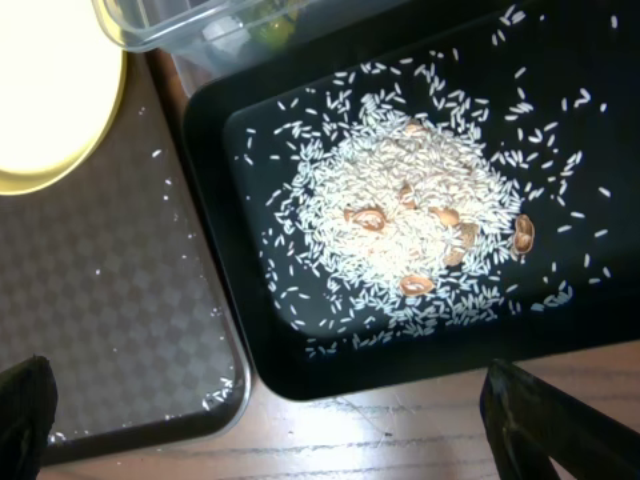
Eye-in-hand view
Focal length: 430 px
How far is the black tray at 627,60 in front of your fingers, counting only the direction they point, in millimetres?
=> about 166 millimetres
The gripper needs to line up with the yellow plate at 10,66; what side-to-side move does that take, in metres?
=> 0.184 metres left
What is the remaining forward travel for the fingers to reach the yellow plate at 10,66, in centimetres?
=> about 25.9 centimetres
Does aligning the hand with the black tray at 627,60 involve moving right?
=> yes
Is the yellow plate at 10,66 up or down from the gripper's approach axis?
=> up
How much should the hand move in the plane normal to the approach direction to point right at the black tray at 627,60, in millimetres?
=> 185 millimetres right, 63 millimetres up
